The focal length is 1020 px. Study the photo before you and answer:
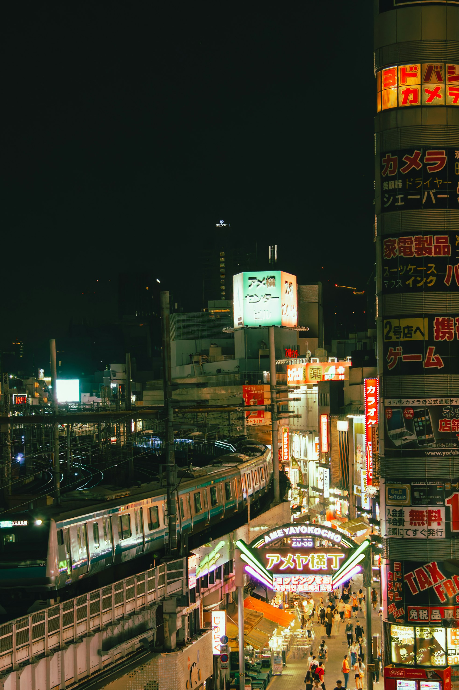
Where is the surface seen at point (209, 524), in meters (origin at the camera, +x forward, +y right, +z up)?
(49.08, -0.95, -8.68)

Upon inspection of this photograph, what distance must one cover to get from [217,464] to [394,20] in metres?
27.1

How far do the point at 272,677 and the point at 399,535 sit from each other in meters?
9.53

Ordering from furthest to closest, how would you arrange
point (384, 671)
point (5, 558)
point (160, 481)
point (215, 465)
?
1. point (215, 465)
2. point (160, 481)
3. point (384, 671)
4. point (5, 558)

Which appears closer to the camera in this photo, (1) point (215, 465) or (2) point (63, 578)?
(2) point (63, 578)

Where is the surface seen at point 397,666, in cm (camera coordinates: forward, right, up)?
(3749, 623, -1190)

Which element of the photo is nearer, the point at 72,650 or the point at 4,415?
the point at 72,650

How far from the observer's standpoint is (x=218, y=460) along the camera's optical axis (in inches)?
2561

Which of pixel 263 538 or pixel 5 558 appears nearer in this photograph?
pixel 5 558

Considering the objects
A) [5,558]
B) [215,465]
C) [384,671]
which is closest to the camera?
[5,558]

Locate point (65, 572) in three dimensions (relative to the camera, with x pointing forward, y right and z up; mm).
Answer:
(31224, -5095, -7054)

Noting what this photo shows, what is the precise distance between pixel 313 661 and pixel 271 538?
11093mm

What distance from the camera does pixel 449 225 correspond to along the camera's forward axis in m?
39.5

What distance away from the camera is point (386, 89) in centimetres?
4019

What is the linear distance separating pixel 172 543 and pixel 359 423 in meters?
42.9

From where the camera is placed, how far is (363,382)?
77426 millimetres

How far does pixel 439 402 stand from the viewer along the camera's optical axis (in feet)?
129

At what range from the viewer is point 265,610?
41.3 meters

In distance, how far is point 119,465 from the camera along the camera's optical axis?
7914cm

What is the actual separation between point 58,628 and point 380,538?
19.4 metres

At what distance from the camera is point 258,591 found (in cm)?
5437

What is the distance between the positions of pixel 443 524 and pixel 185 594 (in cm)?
1238

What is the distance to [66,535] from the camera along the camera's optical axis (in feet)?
104
